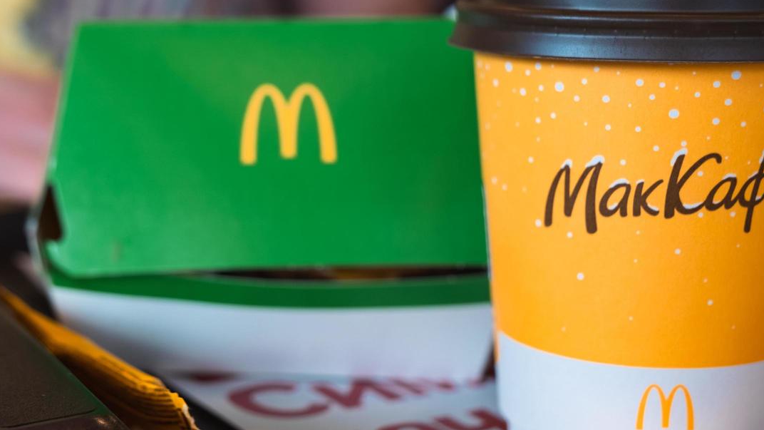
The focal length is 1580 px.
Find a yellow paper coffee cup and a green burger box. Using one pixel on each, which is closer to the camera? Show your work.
Yellow paper coffee cup: at (655, 185), depth ~ 31.9 cm
Green burger box: at (271, 198), depth ~ 40.2 cm
Depths: 31.9 < 40.2
Closer to the camera: yellow paper coffee cup
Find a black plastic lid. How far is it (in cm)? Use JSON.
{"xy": [658, 0], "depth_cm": 31.1}
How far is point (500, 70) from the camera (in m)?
0.331
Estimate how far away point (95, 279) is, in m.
0.411
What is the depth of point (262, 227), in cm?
40.2
